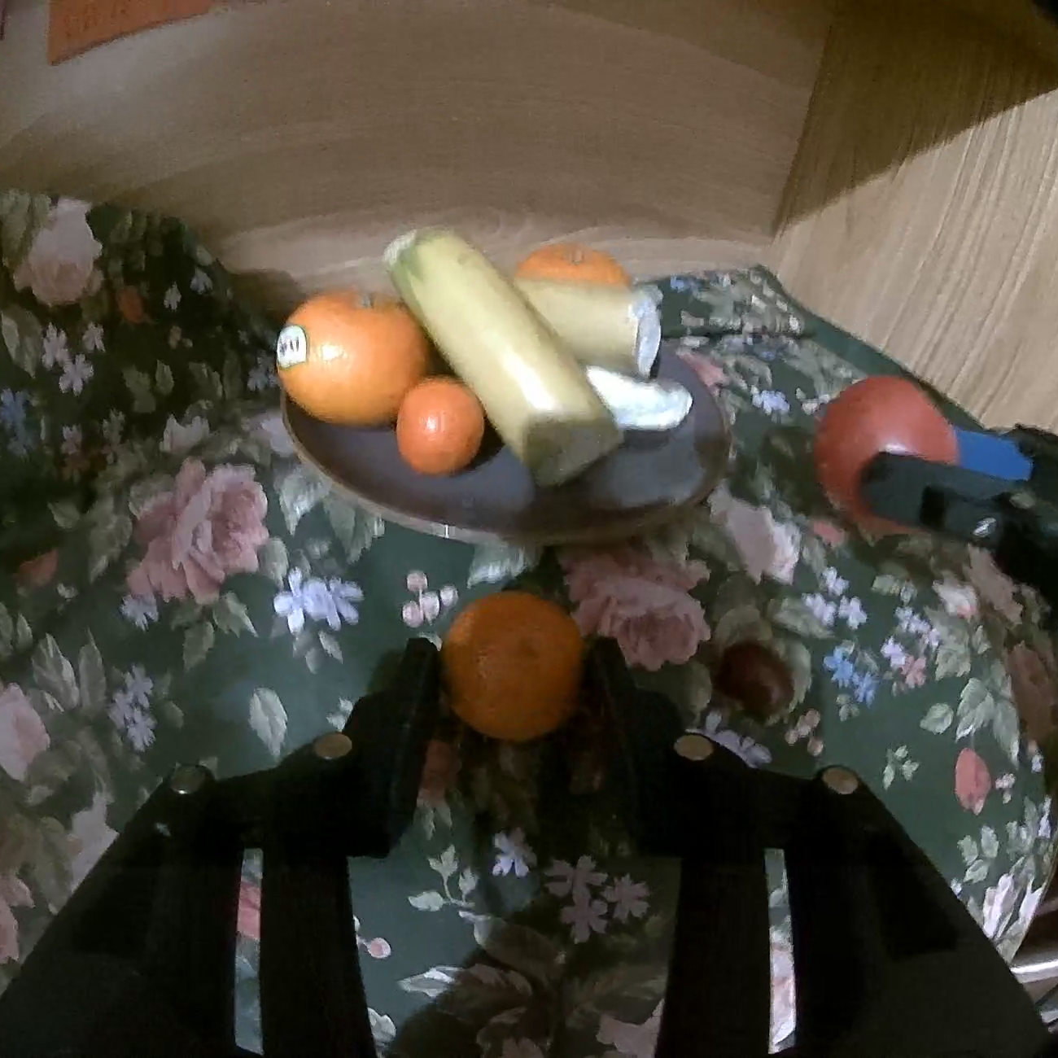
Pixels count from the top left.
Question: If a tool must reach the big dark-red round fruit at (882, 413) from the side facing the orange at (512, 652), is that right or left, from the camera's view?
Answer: left

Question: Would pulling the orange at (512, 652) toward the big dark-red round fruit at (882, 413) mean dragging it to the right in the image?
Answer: yes

